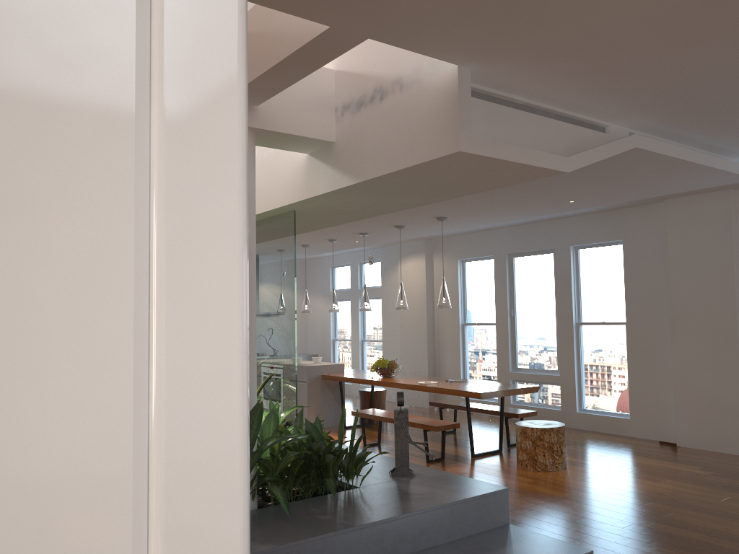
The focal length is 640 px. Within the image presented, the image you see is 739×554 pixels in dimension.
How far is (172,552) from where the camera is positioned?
0.18 meters

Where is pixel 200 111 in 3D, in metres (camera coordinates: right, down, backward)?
(-0.05, -0.05, -0.19)

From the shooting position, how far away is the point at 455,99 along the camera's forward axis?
10.6ft

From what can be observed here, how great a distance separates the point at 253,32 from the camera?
3.39 m

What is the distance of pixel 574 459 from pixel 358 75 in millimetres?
4472

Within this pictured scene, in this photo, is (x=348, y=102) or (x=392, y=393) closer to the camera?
(x=348, y=102)

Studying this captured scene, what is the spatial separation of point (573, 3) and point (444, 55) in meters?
0.68

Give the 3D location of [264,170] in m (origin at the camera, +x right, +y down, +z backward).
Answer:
(-0.81, -0.82, -4.91)

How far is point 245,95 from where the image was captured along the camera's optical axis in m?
0.20

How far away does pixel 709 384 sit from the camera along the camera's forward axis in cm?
670

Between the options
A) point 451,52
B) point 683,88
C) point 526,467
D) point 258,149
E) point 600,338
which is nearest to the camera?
point 451,52

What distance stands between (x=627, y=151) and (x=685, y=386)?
370cm

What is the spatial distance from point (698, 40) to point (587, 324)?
5564 mm

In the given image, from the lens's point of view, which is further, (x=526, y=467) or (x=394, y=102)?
(x=526, y=467)

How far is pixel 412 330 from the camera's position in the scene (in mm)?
10556

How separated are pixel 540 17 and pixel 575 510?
355 centimetres

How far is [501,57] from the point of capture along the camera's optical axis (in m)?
3.14

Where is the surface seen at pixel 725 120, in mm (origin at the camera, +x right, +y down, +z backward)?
(2361, -1036, -4243)

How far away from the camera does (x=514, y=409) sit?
23.8 feet

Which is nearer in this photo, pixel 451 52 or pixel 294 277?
pixel 451 52

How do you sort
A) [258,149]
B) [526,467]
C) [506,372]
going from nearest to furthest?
[258,149], [526,467], [506,372]

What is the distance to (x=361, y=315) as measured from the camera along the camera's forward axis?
12032 mm

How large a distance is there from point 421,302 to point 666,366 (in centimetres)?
408
